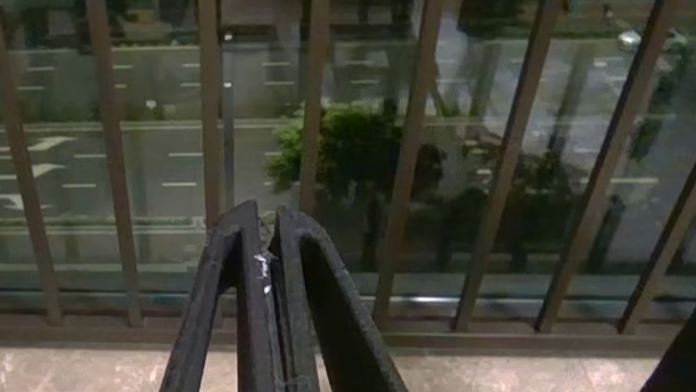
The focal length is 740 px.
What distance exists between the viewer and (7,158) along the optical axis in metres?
0.949

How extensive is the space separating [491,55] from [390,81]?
0.118 metres

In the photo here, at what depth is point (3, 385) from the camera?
1042mm

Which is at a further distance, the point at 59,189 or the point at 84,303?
the point at 84,303

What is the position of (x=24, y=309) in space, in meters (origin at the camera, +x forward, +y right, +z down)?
(1.096, -0.509, 0.176)

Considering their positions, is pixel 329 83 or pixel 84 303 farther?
pixel 84 303

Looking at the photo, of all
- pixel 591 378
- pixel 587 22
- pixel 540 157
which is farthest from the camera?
pixel 591 378

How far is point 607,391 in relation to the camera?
3.899 ft

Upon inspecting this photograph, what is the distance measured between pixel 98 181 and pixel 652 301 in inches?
33.90

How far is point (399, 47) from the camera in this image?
0.914 meters

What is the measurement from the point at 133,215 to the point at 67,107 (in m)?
0.187

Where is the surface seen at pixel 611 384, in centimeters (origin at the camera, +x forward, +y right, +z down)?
(119.7, 38.9, 28.7)

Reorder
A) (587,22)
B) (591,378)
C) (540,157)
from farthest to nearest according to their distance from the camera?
(591,378), (540,157), (587,22)

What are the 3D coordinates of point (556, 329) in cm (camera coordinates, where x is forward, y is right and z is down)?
(120.4, 31.1, 20.7)

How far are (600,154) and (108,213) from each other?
655 mm

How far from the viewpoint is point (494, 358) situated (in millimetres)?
1202

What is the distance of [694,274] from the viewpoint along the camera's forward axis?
1.217m

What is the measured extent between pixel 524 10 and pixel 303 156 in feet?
1.002

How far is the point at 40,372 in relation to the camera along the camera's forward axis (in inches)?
42.04

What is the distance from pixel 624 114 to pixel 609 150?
2.03 inches

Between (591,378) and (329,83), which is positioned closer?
(329,83)

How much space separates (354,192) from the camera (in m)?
1.038

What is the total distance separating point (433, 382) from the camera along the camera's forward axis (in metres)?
1.153
